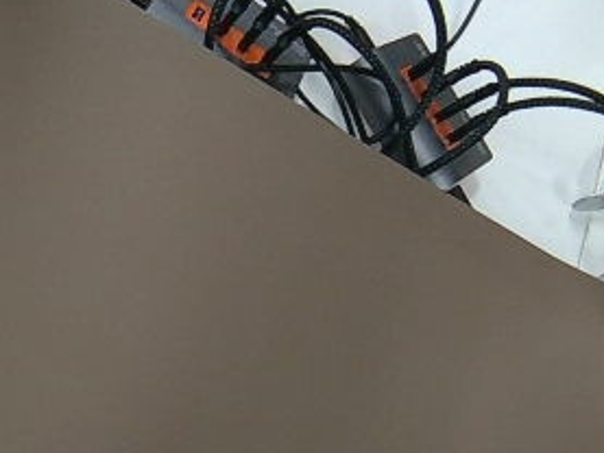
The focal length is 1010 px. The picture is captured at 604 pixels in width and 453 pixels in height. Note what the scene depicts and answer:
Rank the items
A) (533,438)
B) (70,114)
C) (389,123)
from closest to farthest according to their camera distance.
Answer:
(70,114) < (533,438) < (389,123)

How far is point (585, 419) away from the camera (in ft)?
1.86

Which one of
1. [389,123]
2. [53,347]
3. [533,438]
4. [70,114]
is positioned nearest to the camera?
[53,347]

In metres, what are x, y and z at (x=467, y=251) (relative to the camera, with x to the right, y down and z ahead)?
(0.089, 0.014, 0.569)

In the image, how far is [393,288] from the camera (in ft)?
1.76

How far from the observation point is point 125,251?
46.4 centimetres

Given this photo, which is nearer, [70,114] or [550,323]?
[70,114]

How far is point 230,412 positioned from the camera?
1.511ft

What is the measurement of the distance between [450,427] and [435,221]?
0.375 ft

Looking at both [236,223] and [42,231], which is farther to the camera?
[236,223]

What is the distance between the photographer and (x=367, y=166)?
55.6 cm

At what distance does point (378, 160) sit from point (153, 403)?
0.642ft

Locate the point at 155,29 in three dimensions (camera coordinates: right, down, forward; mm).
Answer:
(-74, -100, 519)

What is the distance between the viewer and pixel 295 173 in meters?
0.53

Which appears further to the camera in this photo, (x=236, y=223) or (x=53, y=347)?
(x=236, y=223)

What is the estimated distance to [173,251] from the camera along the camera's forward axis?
478mm

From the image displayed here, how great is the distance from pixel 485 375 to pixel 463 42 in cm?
27.5

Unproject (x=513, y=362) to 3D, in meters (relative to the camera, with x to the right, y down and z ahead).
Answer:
(0.113, 0.073, 0.557)

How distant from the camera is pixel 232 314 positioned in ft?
1.58

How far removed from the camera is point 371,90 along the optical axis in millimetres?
630

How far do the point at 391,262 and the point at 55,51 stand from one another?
0.20 m

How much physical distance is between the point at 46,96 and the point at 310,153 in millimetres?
142

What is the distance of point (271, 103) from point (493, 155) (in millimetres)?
229
